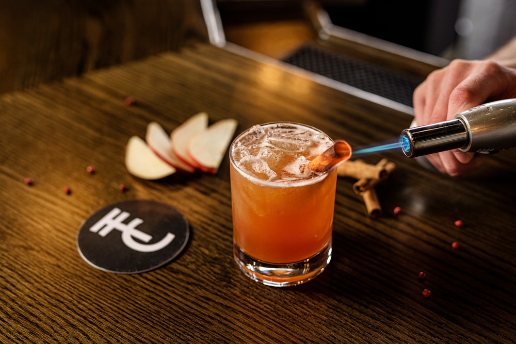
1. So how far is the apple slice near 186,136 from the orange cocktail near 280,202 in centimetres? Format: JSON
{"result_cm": 23.8}
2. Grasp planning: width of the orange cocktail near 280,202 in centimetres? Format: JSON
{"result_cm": 7.6}
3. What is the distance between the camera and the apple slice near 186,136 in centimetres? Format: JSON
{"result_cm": 75.0}
